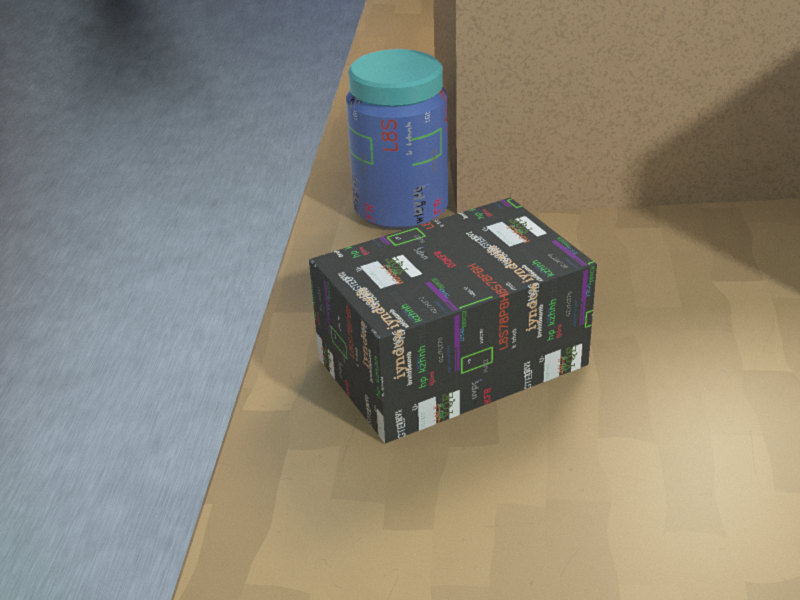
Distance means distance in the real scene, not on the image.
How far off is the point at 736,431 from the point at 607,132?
9.09 inches

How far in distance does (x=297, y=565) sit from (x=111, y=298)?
145.0cm

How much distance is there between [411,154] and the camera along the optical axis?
654 millimetres

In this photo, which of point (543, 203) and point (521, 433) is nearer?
point (521, 433)

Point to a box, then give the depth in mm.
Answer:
(451, 315), 500 mm

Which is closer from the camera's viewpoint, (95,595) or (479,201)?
(479,201)

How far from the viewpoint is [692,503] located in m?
0.484

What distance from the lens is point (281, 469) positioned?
0.512 metres

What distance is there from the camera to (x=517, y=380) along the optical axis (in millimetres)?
547

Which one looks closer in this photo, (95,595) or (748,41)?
(748,41)

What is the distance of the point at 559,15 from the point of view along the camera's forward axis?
62.9 cm

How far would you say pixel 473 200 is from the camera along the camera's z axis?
2.292 ft

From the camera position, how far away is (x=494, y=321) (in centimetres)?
51.7

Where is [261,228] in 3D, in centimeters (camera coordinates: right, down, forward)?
(-26.3, -13.6, 201.0)

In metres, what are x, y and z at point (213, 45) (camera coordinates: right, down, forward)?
(-0.491, -0.670, 2.789)

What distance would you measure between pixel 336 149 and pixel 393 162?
14.2cm

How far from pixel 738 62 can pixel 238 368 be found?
3.741 feet

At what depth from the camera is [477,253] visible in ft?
1.777
